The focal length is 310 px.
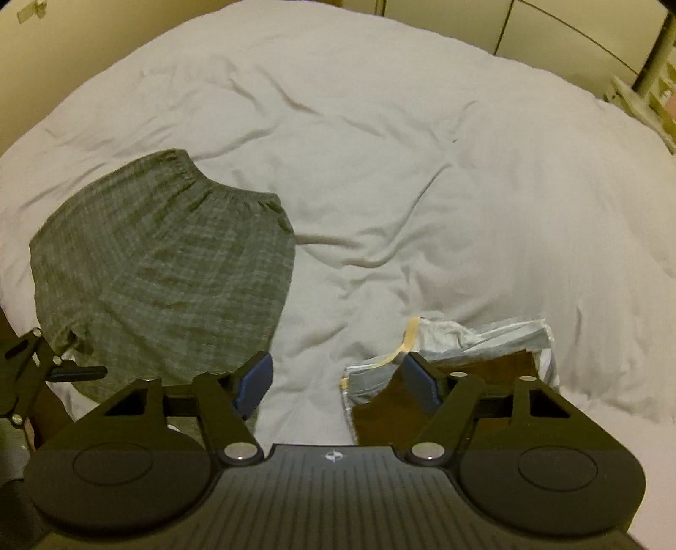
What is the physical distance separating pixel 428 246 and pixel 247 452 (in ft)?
1.26

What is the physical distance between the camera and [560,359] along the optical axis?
0.30 meters

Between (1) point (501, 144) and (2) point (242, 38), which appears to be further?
(2) point (242, 38)

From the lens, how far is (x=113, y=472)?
4.2cm

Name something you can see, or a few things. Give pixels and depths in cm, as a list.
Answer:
- shorts (168, 270): 37.7 cm
- bed (402, 148): 49.5 cm

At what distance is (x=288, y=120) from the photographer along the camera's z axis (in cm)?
53.3

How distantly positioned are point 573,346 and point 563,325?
0.03 metres

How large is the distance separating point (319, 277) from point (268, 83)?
49.8 cm

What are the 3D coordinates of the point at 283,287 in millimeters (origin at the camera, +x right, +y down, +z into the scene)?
(-58, 0, 372)

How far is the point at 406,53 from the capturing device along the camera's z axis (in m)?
0.66

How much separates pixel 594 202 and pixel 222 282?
0.58 meters

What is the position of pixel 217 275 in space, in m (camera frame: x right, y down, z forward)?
(-0.140, -0.015, 0.366)

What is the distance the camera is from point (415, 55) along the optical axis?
0.66 m

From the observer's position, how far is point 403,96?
563mm

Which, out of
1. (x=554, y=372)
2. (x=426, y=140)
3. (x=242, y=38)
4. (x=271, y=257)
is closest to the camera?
(x=554, y=372)

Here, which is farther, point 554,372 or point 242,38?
point 242,38

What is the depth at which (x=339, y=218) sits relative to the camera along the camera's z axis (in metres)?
0.44

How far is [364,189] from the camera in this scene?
0.46 meters
